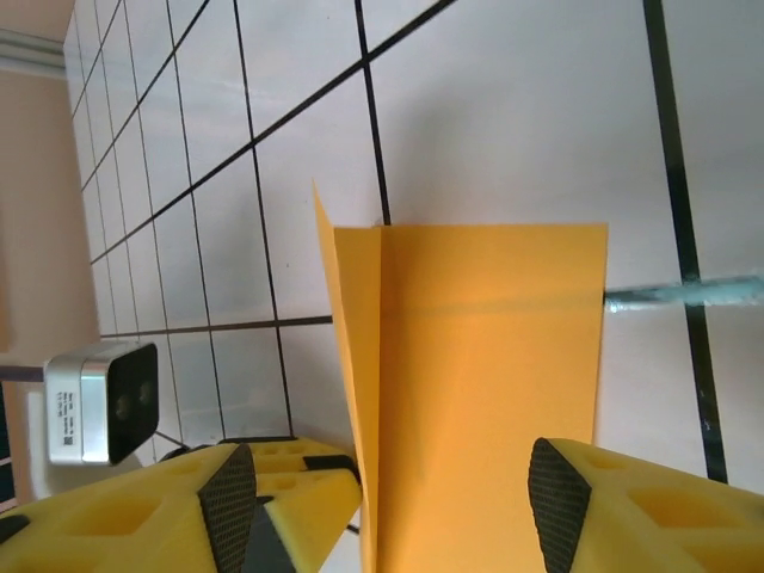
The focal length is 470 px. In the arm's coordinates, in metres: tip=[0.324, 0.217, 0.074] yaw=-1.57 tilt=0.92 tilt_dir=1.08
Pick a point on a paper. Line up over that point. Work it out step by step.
Paper: at (468, 327)
Going straight down, the gripper lands at: (561, 396)
Offset right in the picture ≈ -0.033 m
Offset up in the picture ≈ 0.017 m
Picture right, in the arm's axes = (cos(yaw), sin(yaw)) = (cos(-1.57), sin(-1.57)) = (0.001, -1.000)
Picture up, in the arm's axes = (-sin(yaw), cos(yaw)) = (1.000, 0.001)
Move = offset right × picture right + offset up × picture up = -0.033 × (0.001, -1.000) + 0.017 × (1.000, 0.001) = (0.017, 0.033) m
Goal = tip + move = (0.324, 0.217) + (0.017, 0.033) = (0.341, 0.250) m
Length of the move = √(0.017² + 0.033²) = 0.037 m
Already lined up (within 0.02 m)? 0.037 ≥ 0.02, so no
